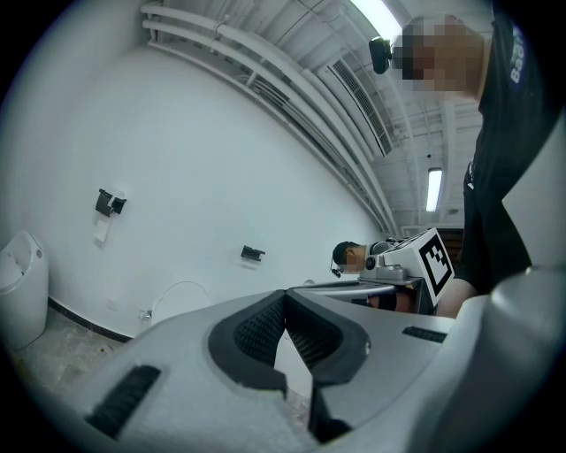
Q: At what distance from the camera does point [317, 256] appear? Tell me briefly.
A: Roughly 5.3 ft.
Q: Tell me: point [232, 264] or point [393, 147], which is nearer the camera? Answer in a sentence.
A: Point [232, 264] is closer.
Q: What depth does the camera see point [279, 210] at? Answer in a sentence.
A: It's roughly 4.2 ft from the lens.
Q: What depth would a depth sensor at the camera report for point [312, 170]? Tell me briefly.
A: Depth: 5.3 ft.
